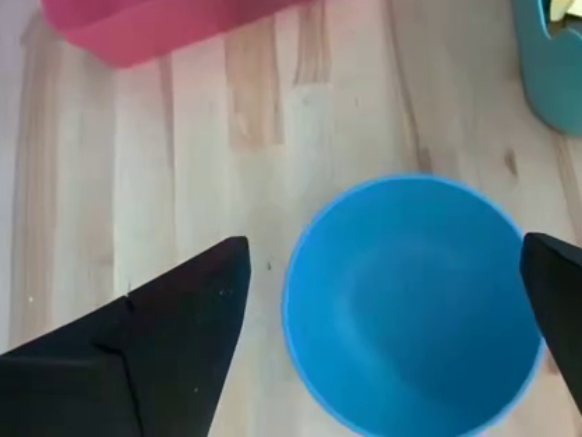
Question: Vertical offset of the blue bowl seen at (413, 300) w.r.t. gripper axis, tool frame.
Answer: down by 13.2 cm

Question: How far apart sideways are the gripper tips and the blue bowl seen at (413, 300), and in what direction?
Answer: right by 3.1 cm

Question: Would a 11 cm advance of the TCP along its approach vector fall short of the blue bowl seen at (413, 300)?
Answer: yep

